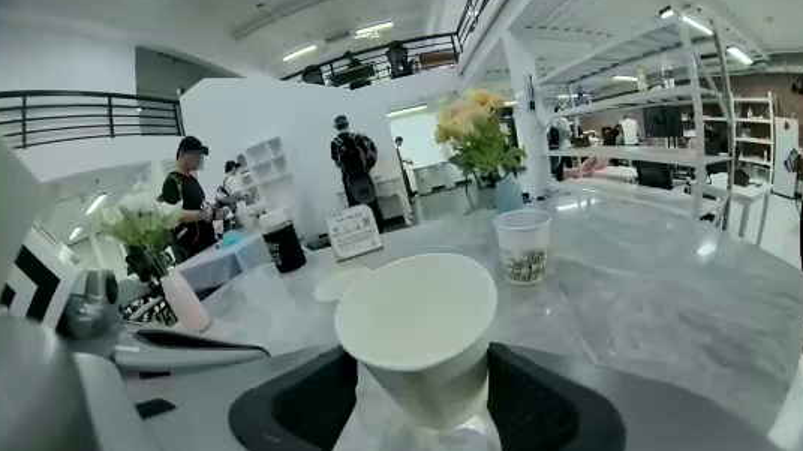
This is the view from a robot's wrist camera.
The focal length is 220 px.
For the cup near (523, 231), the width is 0.060m.
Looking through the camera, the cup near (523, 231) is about 0.253m away.
